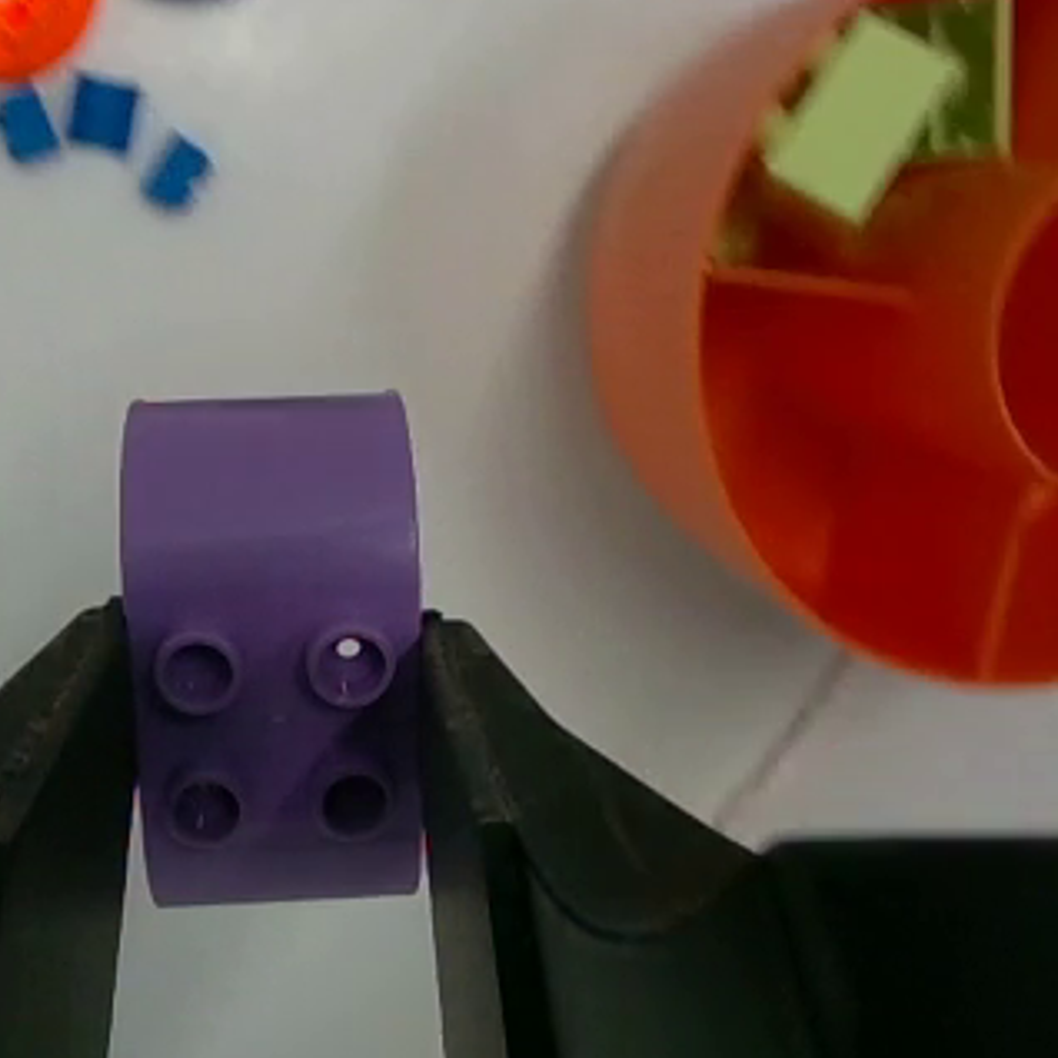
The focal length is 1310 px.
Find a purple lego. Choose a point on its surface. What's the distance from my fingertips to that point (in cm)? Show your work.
Where the fingertips would meet: at (279, 646), depth ≈ 14.9 cm
Purple lego: at (271, 557), depth ≈ 14.0 cm
Forward = object depth - fingertip depth = 14.0 - 14.9 = -0.9 cm
Right of the fingertips ≈ -0.1 cm
Down from the fingertips ≈ -1.1 cm
Distance = sqrt(forward^2 + right^2 + down^2) = sqrt((-0.9)^2 + (-0.1)^2 + (-1.1)^2) = 1.4 cm
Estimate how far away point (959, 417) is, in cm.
23.5
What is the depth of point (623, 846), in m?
0.08
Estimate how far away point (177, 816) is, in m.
0.15
